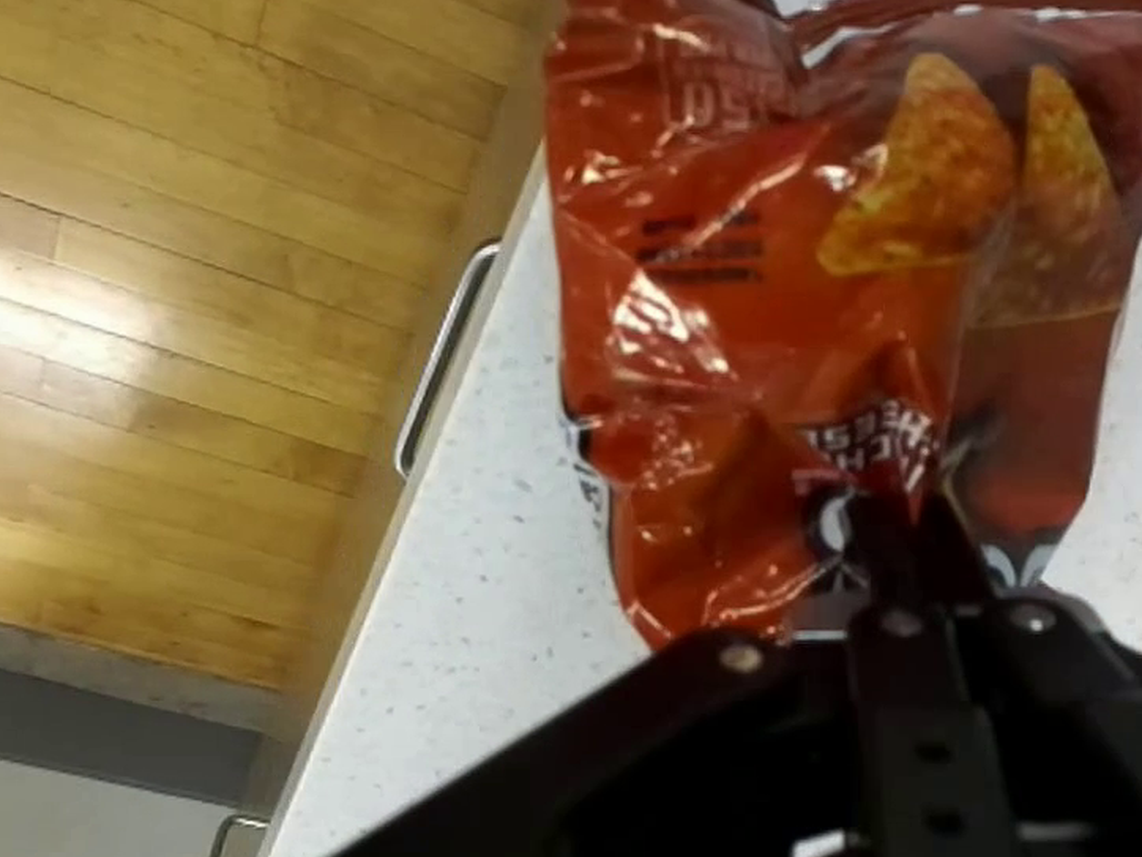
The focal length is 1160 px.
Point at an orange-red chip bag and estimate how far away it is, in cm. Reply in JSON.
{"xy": [852, 179], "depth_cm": 14.3}
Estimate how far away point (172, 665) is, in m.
1.422
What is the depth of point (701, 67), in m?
0.145
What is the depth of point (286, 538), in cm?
132.4
